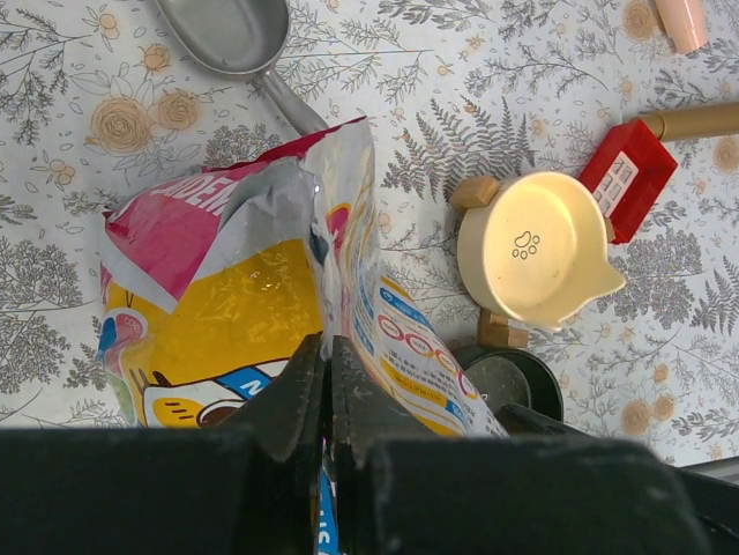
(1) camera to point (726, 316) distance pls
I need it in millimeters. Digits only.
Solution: 586
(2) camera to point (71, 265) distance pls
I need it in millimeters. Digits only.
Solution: 335
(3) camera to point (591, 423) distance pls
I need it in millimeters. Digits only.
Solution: 521
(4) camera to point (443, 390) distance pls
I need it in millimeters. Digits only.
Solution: 245
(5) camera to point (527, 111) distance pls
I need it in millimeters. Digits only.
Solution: 470
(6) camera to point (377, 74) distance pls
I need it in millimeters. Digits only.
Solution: 413
